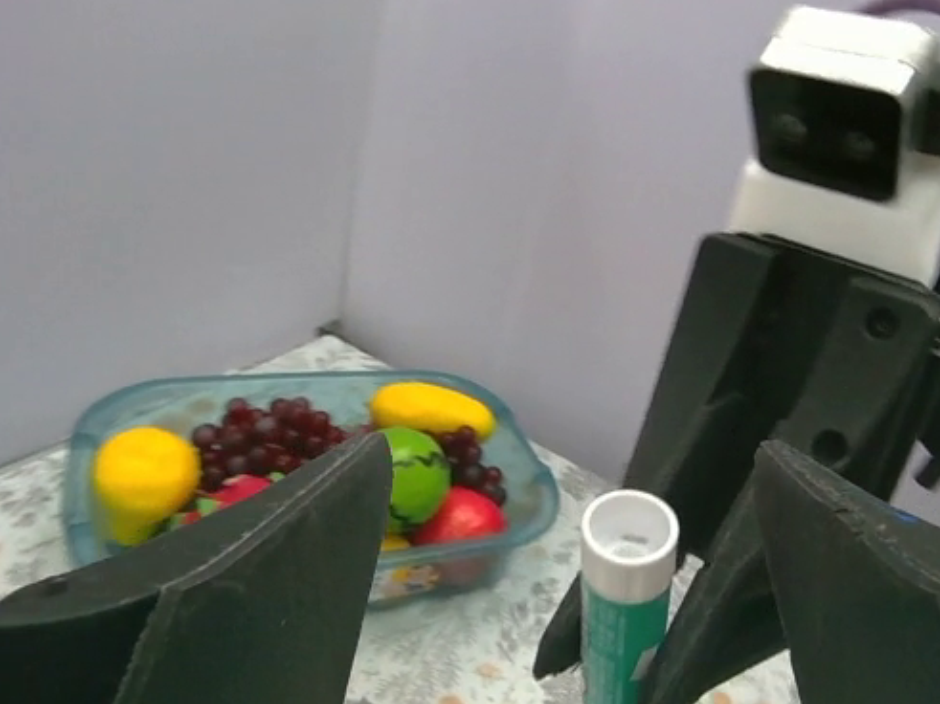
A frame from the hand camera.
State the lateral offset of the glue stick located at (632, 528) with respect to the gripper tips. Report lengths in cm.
1.3 to the right
